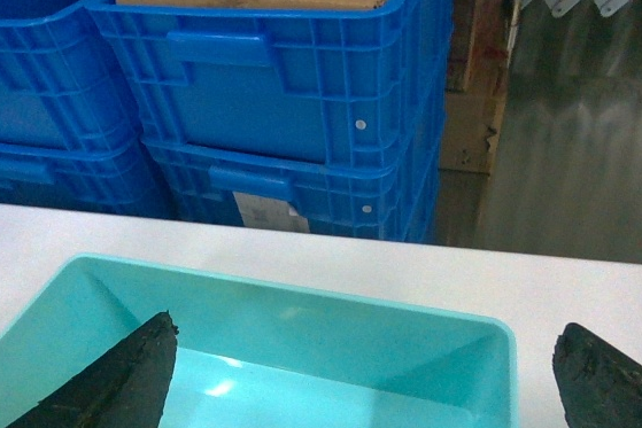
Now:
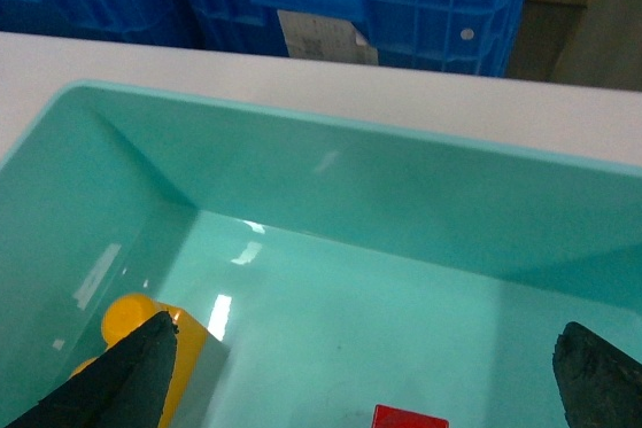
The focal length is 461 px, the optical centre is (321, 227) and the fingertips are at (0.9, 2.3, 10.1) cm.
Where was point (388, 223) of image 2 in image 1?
[292, 349]
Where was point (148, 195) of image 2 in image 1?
[121, 332]
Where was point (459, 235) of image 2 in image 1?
[341, 358]
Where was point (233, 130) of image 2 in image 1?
[189, 287]
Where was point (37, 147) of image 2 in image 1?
[46, 299]
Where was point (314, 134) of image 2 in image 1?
[244, 291]
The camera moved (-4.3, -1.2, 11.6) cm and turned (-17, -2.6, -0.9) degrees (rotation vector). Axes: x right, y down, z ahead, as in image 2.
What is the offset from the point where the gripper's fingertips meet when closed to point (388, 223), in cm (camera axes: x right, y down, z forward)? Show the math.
Match in image 1: (292, 349)
Lens distortion: small
Corrected for the turn = (292, 349) rotated by (17, 2.6, 0.9) degrees = (313, 209)
Disparity in x = 313 - 388 = -75 px
Pixels from centre = 313 - 321 = -8 px
Depth = (focal length × move right - pixels from centre × move ahead) / disparity = (461 × (-4.3) - (-8) × 11.6) / (-75) = (-1982.3 - (-92.8)) / (-75) = -1889.5 / (-75) = 25.2 cm
Right of the camera = (x - centre x) × depth / focal length = (388 - 321) × 25.2 / 461 = 3.7 cm
Down from the camera = (y - centre y) × depth / focal length = (223 - 227) × 25.2 / 461 = -0.2 cm
From the fingertips = (right, down, depth) - fingertips = (3.7, -0.2, 25.2) - (0.9, 2.3, 10.1) = (2.8, -2.5, 15.1) cm
Is that point where the fingertips would close? no
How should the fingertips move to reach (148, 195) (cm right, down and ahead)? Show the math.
Match in image 1: (121, 332)
Lens distortion: small
Corrected for the turn = (121, 332) rotated by (17, 2.6, 0.9) degrees = (149, 190)
Disparity in y = 190 - 195 = -5 px, too small to triangulate
Depth by eye ≈ 29.7 cm
Right of the camera = (x - centre x) × depth / focal length = (148 - 321) × 29.7 / 461 = -11.1 cm
Down from the camera = (y - centre y) × depth / focal length = (195 - 227) × 29.7 / 461 = -2.1 cm
From the fingertips = (right, down, depth) - fingertips = (-11.1, -2.1, 29.7) - (0.9, 2.3, 10.1) = (-12.0, -4.4, 19.6) cm
Is that point where the fingertips would close? no
